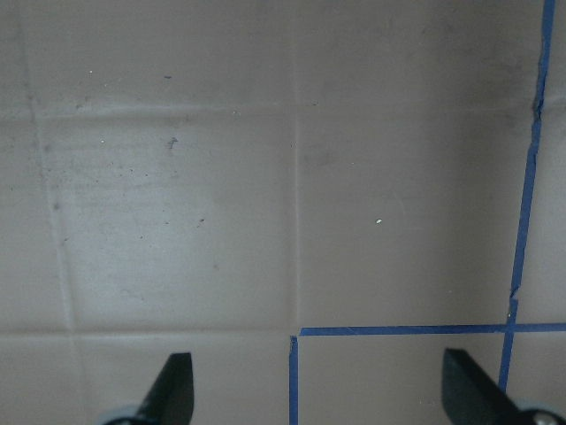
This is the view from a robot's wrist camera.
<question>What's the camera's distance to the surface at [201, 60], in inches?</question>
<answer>14.9 inches.</answer>
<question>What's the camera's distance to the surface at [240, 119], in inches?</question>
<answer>15.4 inches.</answer>
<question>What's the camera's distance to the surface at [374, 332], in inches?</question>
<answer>17.3 inches.</answer>
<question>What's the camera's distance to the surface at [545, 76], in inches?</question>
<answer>15.0 inches.</answer>
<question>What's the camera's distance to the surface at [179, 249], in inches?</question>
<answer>16.5 inches.</answer>
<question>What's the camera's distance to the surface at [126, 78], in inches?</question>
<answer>15.1 inches.</answer>
